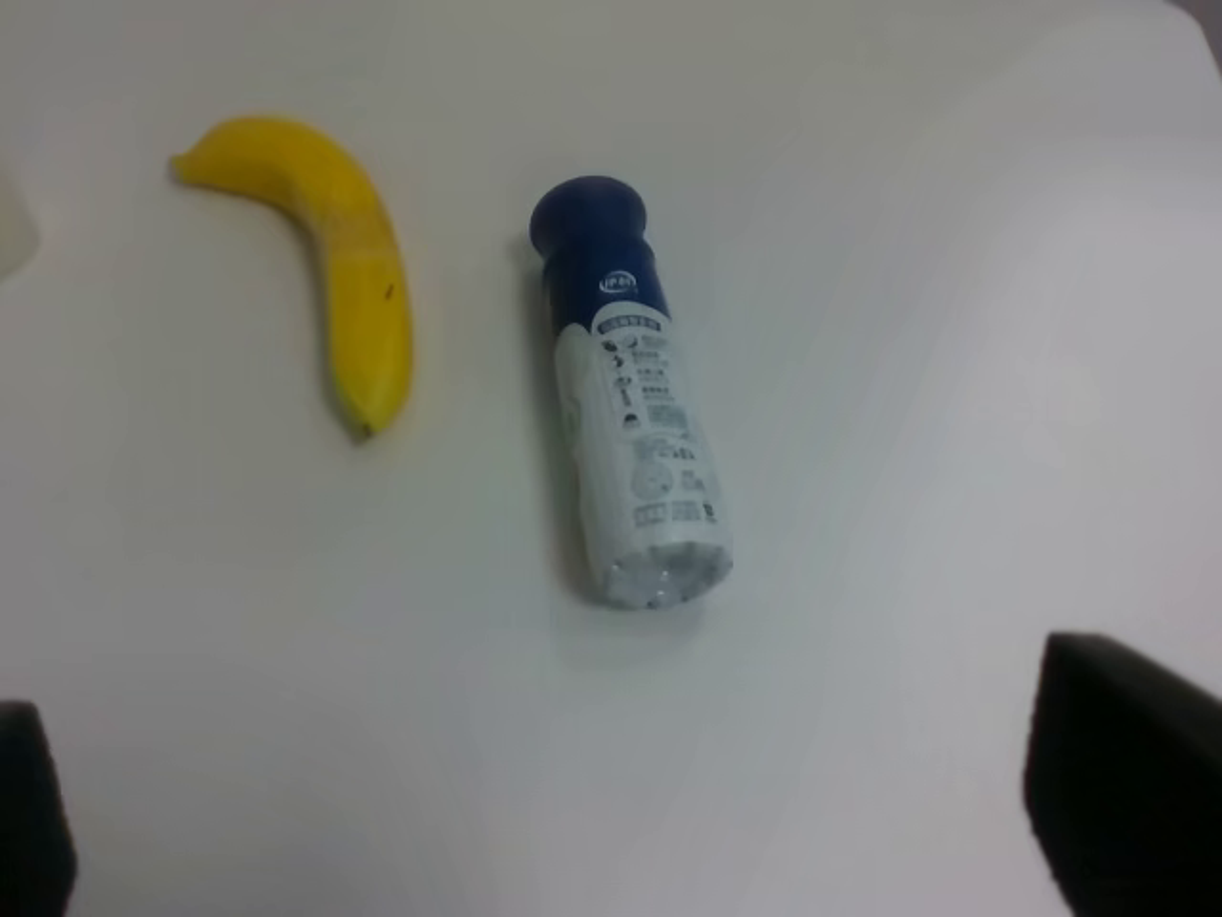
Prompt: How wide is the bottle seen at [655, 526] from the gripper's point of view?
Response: about 4.5cm

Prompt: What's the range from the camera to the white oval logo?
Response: about 43.3cm

